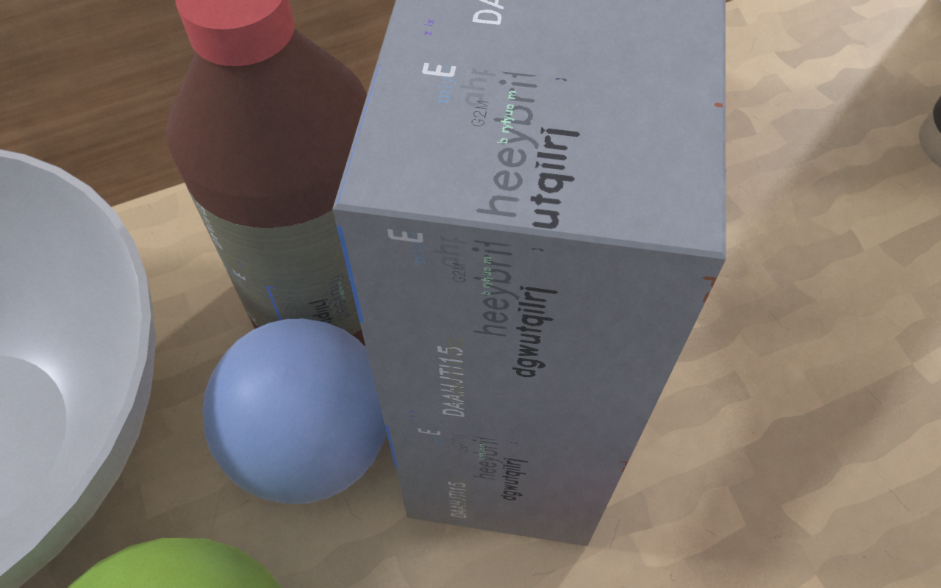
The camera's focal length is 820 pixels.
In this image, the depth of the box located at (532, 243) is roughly 0.144 m.
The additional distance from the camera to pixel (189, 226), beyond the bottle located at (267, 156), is 0.138 m.
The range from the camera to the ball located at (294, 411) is 0.267 m.
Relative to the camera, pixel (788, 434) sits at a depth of 0.330 m.
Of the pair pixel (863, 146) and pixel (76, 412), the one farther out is pixel (863, 146).
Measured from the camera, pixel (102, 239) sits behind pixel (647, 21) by 0.147 m.
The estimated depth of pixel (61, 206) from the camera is 0.320 m.
